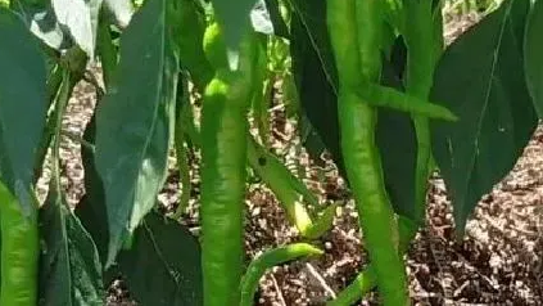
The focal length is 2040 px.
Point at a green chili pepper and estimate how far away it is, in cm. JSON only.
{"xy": [281, 185], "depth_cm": 106.6}
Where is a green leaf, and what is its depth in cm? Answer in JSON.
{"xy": [137, 121], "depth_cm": 78.2}
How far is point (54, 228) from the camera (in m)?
0.941
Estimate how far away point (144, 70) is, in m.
0.793
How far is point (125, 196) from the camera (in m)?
0.764
